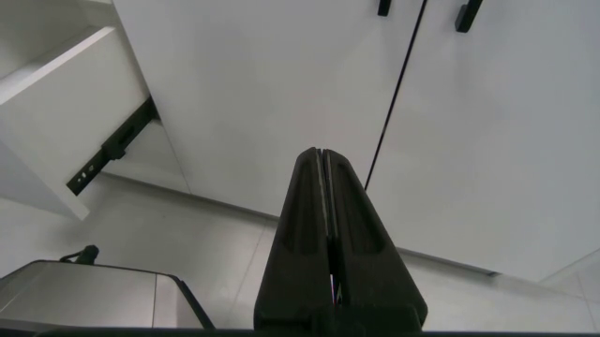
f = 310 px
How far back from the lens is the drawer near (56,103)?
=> 0.390 meters
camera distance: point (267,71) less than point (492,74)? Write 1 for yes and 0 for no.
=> 0
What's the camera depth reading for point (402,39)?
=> 0.357 meters
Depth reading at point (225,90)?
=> 0.473 meters
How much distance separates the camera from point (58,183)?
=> 0.418 meters
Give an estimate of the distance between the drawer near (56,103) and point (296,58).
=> 0.315 meters
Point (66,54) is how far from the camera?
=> 0.398 meters
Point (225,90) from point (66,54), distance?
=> 0.208 meters
